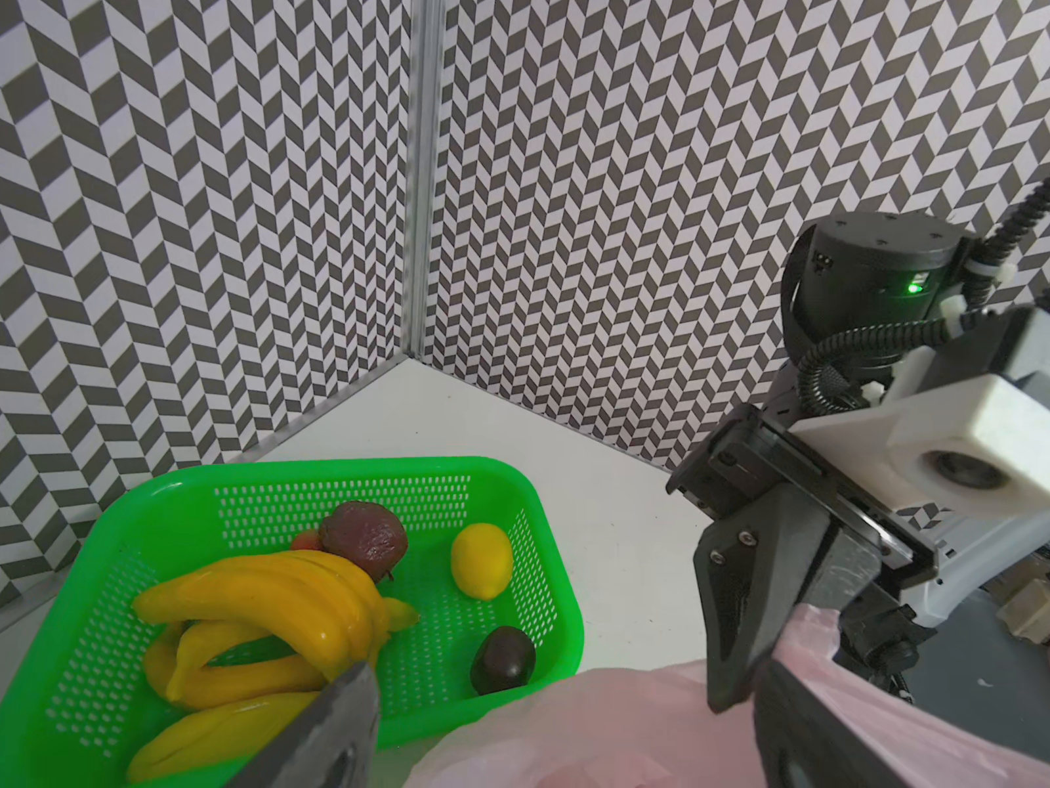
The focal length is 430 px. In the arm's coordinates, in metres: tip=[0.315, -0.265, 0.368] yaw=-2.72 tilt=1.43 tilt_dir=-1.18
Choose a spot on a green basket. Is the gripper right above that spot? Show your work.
Green basket: at (78, 715)
Going straight down, the gripper lands: below the picture
Error right in the picture ≈ -0.268 m
Error up in the picture ≈ 0.096 m
Picture right, in the arm's axes = (cos(yaw), sin(yaw)) = (cos(-2.72), sin(-2.72)) = (-0.912, -0.409)
Picture up, in the arm's axes = (-sin(yaw), cos(yaw)) = (0.409, -0.912)
Move = error right × picture right + error up × picture up = -0.268 × (-0.912, -0.409) + 0.096 × (0.409, -0.912) = (0.284, 0.022) m
Target = tip + move = (0.315, -0.265) + (0.284, 0.022) = (0.599, -0.243) m
Distance to move = √(0.284² + 0.022²) = 0.285 m
Lined up (within 0.02 m)? 0.285 ≥ 0.02, so no
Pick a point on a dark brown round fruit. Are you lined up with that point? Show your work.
Dark brown round fruit: at (362, 532)
Going straight down, the gripper lands: below the picture
Error right in the picture ≈ -0.135 m
Error up in the picture ≈ 0.253 m
Picture right, in the arm's axes = (cos(yaw), sin(yaw)) = (cos(-2.72), sin(-2.72)) = (-0.912, -0.409)
Picture up, in the arm's axes = (-sin(yaw), cos(yaw)) = (0.409, -0.912)
Move = error right × picture right + error up × picture up = -0.135 × (-0.912, -0.409) + 0.253 × (0.409, -0.912) = (0.227, -0.176) m
Target = tip + move = (0.315, -0.265) + (0.227, -0.176) = (0.542, -0.441) m
Distance to move = √(0.227² + (-0.176)²) = 0.287 m
Lined up (within 0.02 m)? 0.287 ≥ 0.02, so no
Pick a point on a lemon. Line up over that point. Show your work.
Lemon: at (480, 546)
Going straight down, the gripper lands: below the picture
Error right in the picture ≈ -0.019 m
Error up in the picture ≈ 0.273 m
Picture right, in the arm's axes = (cos(yaw), sin(yaw)) = (cos(-2.72), sin(-2.72)) = (-0.912, -0.409)
Picture up, in the arm's axes = (-sin(yaw), cos(yaw)) = (0.409, -0.912)
Move = error right × picture right + error up × picture up = -0.019 × (-0.912, -0.409) + 0.273 × (0.409, -0.912) = (0.129, -0.241) m
Target = tip + move = (0.315, -0.265) + (0.129, -0.241) = (0.444, -0.506) m
Distance to move = √(0.129² + (-0.241)²) = 0.273 m
Lined up before moving (within 0.02 m)? 0.273 ≥ 0.02, so no
